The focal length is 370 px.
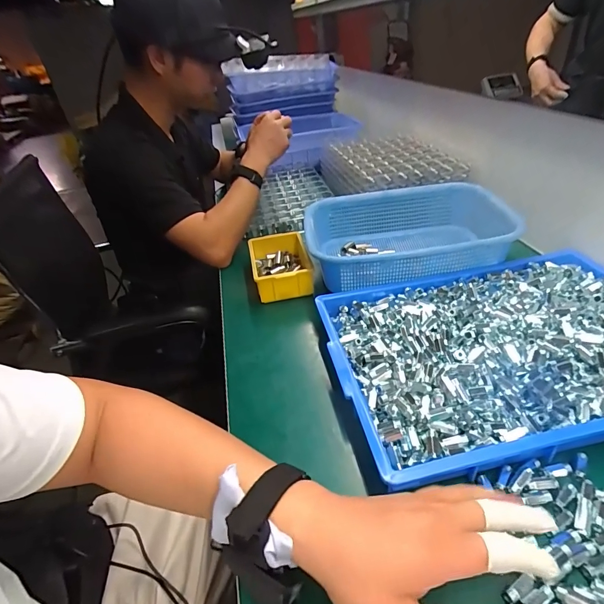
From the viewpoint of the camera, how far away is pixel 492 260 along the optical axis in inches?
22.88

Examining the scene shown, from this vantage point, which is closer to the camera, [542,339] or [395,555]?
[395,555]

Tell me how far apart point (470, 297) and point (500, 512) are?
0.319 m

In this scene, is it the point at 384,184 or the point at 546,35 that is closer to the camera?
the point at 384,184

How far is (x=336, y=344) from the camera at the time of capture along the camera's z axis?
1.546 feet

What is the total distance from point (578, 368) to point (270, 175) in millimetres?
889

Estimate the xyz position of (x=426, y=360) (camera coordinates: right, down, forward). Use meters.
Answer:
(0.142, 0.067, 0.425)

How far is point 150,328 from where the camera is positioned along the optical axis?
0.854m

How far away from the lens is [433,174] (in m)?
0.784

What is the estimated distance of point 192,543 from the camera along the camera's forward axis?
46.6cm

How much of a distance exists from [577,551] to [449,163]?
0.715 m

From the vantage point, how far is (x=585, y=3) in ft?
4.074

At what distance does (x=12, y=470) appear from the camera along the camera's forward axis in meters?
0.253

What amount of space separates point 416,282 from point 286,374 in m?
0.238

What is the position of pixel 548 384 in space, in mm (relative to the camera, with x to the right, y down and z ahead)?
(259, 86, 393)

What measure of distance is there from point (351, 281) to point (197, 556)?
42.2 cm

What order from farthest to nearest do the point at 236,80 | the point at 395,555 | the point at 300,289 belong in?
the point at 236,80, the point at 300,289, the point at 395,555

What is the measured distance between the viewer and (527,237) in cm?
73.1

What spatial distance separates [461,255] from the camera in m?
0.562

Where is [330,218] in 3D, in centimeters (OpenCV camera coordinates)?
(5.8, -16.7, 75.1)

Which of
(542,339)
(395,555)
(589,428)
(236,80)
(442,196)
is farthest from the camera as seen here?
(236,80)

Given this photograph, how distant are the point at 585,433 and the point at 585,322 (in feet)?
0.519

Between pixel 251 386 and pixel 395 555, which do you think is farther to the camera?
pixel 251 386
